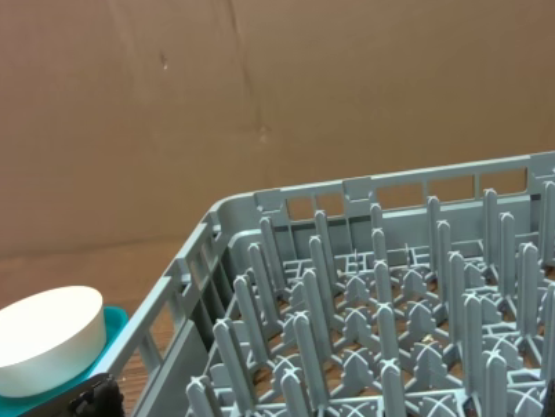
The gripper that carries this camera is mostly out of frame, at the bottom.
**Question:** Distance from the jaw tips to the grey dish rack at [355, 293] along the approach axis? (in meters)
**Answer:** 0.293 meters.

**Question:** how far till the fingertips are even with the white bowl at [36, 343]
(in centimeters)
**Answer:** 23.3 centimeters.

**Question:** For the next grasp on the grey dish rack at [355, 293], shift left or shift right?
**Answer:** Right.

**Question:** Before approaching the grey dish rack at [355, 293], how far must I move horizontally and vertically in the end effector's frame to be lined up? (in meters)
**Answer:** Right: 0.018 meters and down: 0.156 meters.

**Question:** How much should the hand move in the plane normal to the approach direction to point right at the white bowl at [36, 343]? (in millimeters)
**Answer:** Left: 256 millimeters and down: 170 millimeters.

